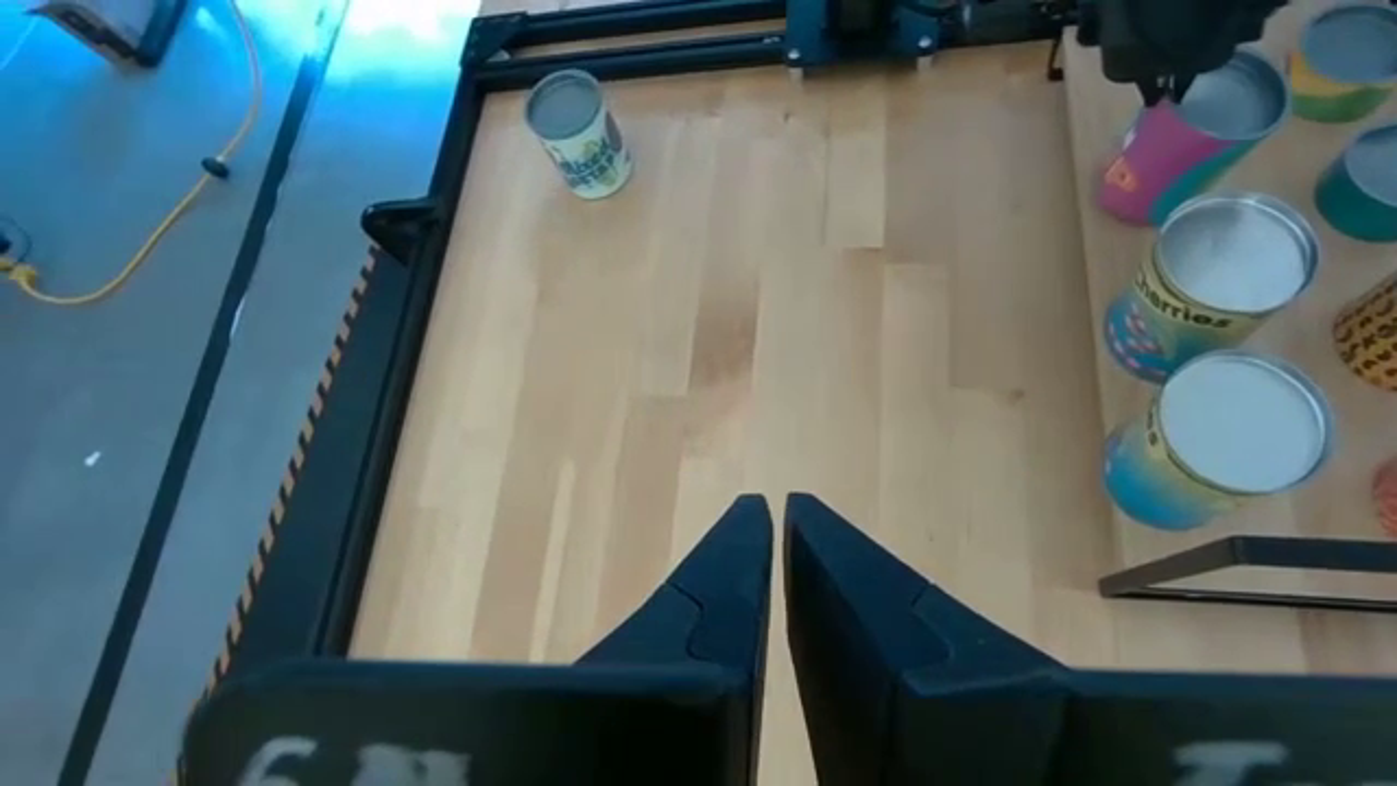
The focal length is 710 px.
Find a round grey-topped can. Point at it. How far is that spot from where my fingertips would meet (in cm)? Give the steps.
Where the fingertips would meet: at (769, 523), depth ≈ 11.0 cm
Round grey-topped can: at (570, 118), depth ≈ 55.1 cm
Forward = object depth - fingertip depth = 55.1 - 11.0 = 44.1 cm
Right of the fingertips ≈ -11.5 cm
Down from the fingertips ≈ -23.9 cm
Total distance = √(forward² + right² + down²) = √(44.1² + (-11.5)² + (-23.9)²) = 51.5 cm
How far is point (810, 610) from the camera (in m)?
0.09
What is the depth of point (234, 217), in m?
1.98
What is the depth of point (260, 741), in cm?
3.6
